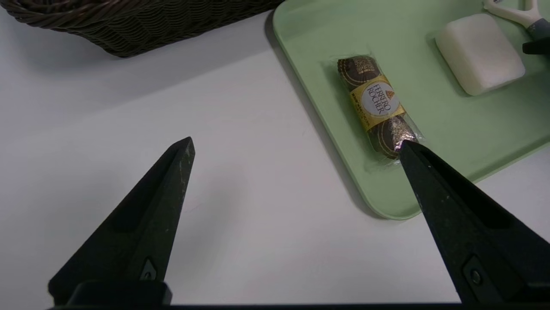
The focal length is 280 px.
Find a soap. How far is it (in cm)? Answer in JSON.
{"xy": [478, 52], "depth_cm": 29.5}
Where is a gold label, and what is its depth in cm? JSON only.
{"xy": [377, 103], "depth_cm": 26.4}
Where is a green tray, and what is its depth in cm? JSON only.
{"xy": [484, 129], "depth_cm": 30.0}
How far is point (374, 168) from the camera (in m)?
0.278
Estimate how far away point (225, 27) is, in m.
0.315
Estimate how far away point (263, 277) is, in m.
0.244
